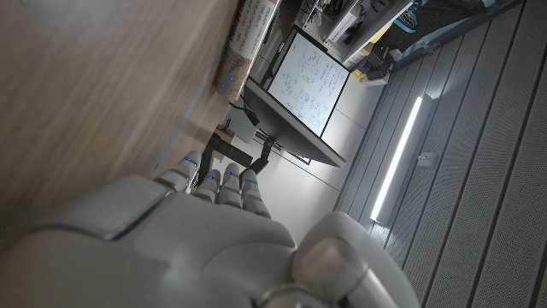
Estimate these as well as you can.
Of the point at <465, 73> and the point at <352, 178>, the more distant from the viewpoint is the point at <352, 178>.
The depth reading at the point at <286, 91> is 213 centimetres.
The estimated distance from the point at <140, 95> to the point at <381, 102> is 296 centimetres.
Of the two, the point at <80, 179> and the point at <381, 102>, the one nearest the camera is the point at <80, 179>.
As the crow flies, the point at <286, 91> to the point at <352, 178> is 127 centimetres.
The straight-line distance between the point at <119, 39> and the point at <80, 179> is 7 centimetres.
